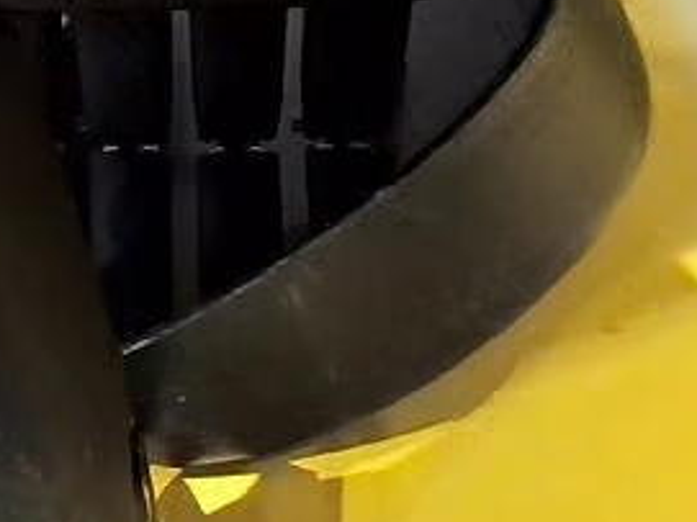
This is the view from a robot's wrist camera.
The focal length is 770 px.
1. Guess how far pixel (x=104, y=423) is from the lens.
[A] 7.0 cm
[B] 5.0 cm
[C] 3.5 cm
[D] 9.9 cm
A
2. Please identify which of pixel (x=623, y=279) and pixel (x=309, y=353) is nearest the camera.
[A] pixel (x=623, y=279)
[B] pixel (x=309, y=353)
B
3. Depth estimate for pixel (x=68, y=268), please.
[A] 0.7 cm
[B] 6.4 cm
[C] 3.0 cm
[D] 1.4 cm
B
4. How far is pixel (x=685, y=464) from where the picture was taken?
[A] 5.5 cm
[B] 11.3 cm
B
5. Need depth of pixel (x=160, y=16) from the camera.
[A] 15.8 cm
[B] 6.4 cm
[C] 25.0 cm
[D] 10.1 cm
D
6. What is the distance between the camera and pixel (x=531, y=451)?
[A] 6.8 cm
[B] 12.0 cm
B
